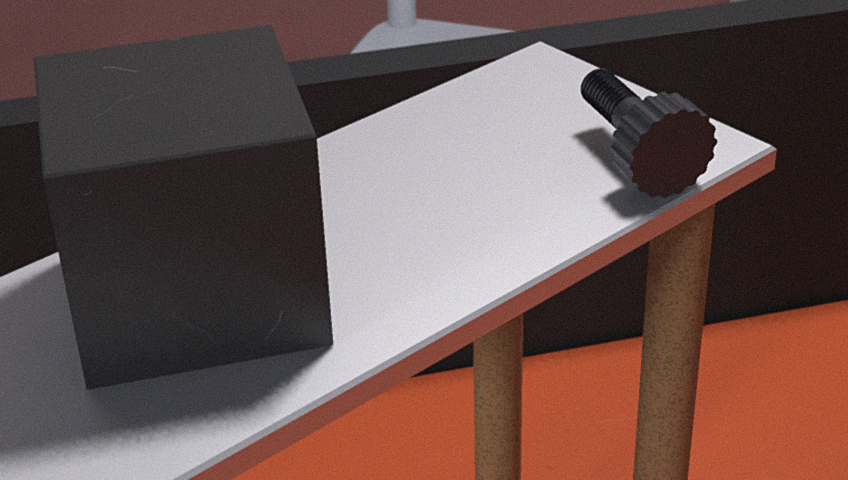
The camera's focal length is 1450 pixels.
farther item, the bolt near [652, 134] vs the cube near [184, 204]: bolt
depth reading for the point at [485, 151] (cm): 37
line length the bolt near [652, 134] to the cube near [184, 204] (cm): 12
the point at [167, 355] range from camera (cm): 30
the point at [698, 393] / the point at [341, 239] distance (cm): 30
